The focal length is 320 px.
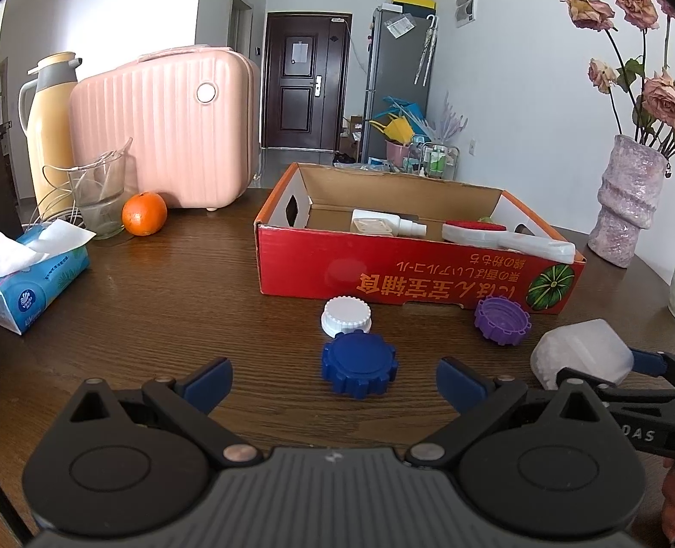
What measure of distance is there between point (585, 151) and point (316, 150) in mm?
4088

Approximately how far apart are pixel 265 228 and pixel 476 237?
0.211 m

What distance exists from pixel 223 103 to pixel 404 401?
1.267ft

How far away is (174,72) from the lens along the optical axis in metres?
0.313

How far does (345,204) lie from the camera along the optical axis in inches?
18.40

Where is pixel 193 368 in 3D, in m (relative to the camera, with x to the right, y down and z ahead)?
(-0.103, 0.067, 0.208)

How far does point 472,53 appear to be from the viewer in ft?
4.997

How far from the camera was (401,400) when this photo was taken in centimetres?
20.2

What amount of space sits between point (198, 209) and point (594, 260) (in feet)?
2.246

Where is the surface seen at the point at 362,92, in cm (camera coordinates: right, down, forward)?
(34.9, -254.1, 396.6)

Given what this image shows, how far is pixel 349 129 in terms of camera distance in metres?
3.808

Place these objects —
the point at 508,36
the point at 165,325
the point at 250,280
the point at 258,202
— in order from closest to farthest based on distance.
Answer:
1. the point at 165,325
2. the point at 250,280
3. the point at 258,202
4. the point at 508,36

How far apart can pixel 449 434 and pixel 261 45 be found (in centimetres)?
477.2

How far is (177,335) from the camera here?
0.234 meters

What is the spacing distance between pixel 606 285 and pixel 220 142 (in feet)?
1.985

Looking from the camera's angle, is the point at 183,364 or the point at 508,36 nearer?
the point at 183,364

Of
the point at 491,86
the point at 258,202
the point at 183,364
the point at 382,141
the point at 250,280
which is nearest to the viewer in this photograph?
the point at 183,364

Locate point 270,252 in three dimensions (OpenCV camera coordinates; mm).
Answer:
(-55, -18, 259)

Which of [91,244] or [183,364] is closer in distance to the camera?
[183,364]

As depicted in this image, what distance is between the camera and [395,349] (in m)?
0.244

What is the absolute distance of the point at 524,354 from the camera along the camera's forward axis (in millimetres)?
244

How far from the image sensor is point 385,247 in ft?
0.830

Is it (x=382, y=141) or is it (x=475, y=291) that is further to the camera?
(x=382, y=141)
